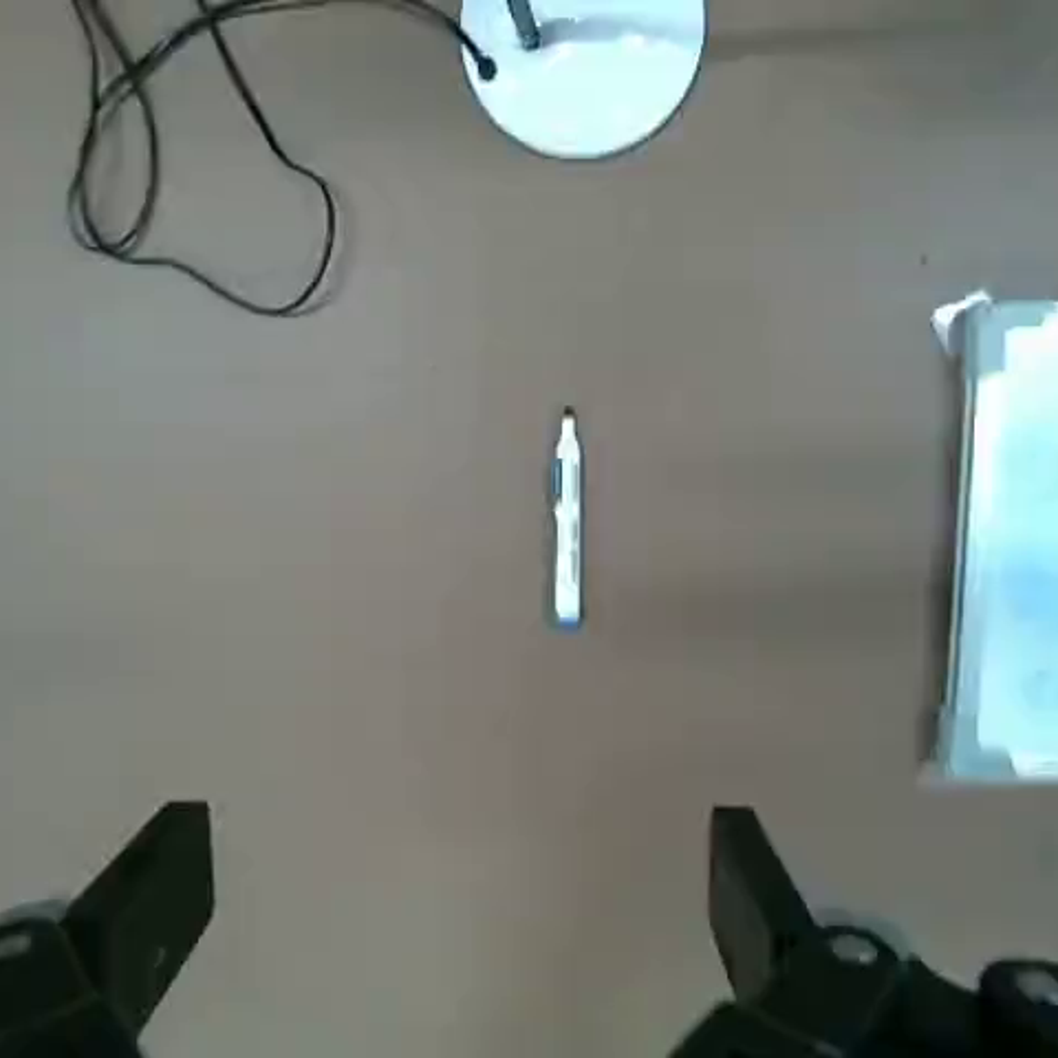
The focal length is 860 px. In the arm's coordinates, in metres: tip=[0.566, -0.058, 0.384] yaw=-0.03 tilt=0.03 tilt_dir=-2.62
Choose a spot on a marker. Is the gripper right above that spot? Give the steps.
Marker: at (563, 530)
Where the gripper would land: (525, 532)
Error right in the image: about 0.023 m
Error up in the image: about 0.002 m
Image right, in the arm's axes = (cos(yaw), sin(yaw)) = (cos(-0.03), sin(-0.03)) = (1.000, -0.030)
Image up, in the arm's axes = (-sin(yaw), cos(yaw)) = (0.030, 1.000)
Move = error right * image right + error up * image up = 0.023 * (1.000, -0.030) + 0.002 * (0.030, 1.000) = (0.023, 0.001) m
Target = tip + move = (0.566, -0.058) + (0.023, 0.001) = (0.589, -0.057) m
Distance to move = sqrt(0.023^2 + 0.001^2) = 0.023 m
Lined up (within 0.02 m)? 0.023 >= 0.02, so no
